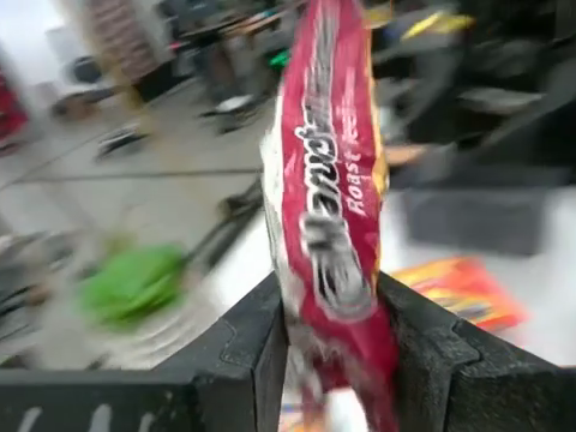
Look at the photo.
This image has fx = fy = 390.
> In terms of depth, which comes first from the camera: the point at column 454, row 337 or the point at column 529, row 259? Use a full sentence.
Of the point at column 454, row 337 and the point at column 529, row 259, nearest the camera position is the point at column 454, row 337.
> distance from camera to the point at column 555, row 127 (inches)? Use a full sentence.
The camera is separated from the point at column 555, row 127 by 8.0 in.
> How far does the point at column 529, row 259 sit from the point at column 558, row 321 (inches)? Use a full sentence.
The actual distance between the point at column 558, row 321 and the point at column 529, row 259 is close to 3.9 in.
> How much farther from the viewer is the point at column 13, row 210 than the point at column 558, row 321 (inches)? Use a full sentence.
Compared with the point at column 558, row 321, the point at column 13, row 210 is farther from the lens by 128.9 in.
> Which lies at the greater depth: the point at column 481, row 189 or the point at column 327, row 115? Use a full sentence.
Of the point at column 481, row 189 and the point at column 327, row 115, the one with the larger depth is the point at column 481, row 189.
